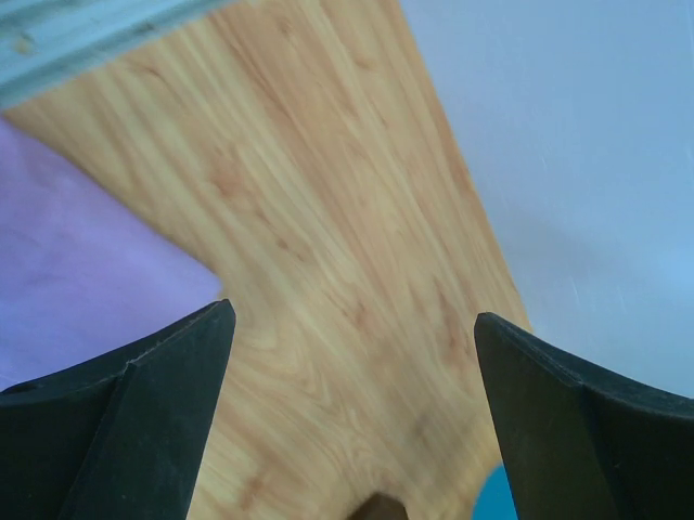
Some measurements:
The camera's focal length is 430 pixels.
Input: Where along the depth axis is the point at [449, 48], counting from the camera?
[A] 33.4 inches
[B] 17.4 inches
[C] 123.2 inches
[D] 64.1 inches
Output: [B]
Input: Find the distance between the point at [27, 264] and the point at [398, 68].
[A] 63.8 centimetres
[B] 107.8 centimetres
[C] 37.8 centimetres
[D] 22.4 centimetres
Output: [C]
